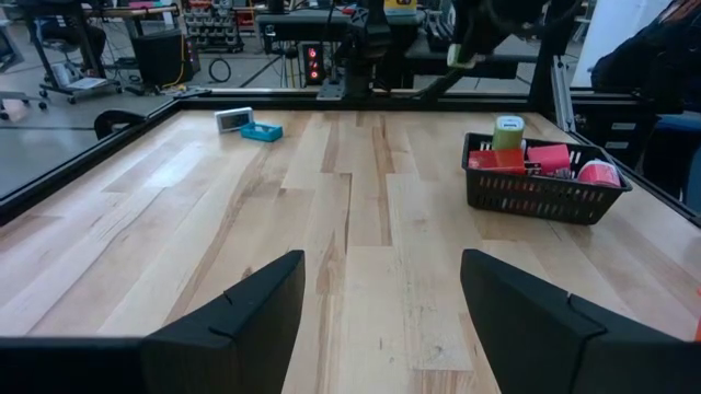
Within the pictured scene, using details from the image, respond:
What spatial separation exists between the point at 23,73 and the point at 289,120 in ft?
14.556

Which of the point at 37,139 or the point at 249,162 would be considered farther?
the point at 37,139

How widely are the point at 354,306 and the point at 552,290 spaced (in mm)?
202

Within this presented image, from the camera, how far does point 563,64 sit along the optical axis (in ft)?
2.132

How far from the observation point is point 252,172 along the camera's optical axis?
486mm

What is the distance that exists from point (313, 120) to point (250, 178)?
0.244 m

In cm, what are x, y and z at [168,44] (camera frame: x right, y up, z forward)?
(-189.9, 160.2, 359.9)

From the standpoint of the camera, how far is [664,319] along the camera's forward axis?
0.863 ft

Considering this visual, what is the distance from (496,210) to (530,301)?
0.342 m

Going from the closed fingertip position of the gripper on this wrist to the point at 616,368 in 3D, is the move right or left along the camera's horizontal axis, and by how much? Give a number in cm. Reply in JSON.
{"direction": "right", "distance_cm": 2.9}

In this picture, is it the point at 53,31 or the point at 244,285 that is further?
the point at 53,31

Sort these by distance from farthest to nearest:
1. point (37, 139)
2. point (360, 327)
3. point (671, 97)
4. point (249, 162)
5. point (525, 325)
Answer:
point (37, 139) → point (671, 97) → point (249, 162) → point (360, 327) → point (525, 325)

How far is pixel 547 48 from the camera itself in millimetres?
660

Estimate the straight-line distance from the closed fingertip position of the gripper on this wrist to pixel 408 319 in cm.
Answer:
16.1

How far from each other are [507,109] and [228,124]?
0.546 meters

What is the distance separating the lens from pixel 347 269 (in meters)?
0.313

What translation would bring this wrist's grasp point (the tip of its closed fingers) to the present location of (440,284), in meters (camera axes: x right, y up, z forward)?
(0.062, -0.050, 0.182)

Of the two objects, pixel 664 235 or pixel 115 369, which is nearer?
pixel 115 369

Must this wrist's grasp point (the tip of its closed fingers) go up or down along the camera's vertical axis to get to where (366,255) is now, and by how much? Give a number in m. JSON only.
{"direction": "down", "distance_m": 0.032}

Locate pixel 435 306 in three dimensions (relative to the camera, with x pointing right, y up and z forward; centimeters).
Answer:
(6.1, -7.9, 26.3)

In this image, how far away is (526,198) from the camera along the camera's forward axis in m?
0.368

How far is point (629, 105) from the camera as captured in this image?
0.706 meters

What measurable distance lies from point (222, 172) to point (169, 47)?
12.762ft

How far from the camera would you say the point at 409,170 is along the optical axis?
0.486m

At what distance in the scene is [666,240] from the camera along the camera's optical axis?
34.8 centimetres

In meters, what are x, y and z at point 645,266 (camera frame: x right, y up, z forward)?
(0.262, -0.059, 0.314)

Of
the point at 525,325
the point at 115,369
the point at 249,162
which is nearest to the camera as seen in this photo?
the point at 115,369
